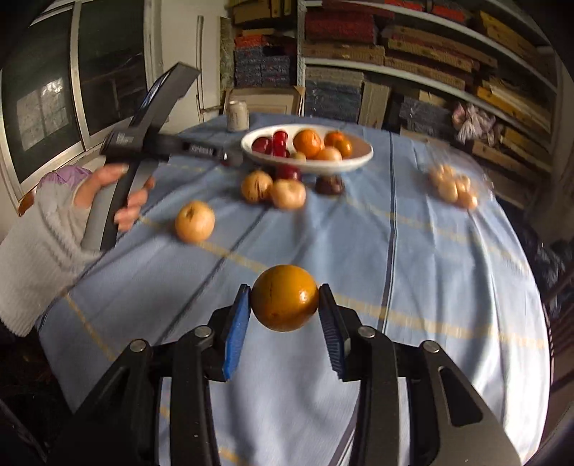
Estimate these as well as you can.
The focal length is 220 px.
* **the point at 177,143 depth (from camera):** 179 millimetres
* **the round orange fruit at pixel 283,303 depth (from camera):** 101 millimetres
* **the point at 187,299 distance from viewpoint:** 185 millimetres
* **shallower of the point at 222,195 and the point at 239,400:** The point at 239,400
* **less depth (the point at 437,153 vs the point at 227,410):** The point at 227,410
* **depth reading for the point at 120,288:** 184 millimetres
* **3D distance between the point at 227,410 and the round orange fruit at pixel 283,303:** 99 millimetres
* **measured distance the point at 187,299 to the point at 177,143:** 148 millimetres
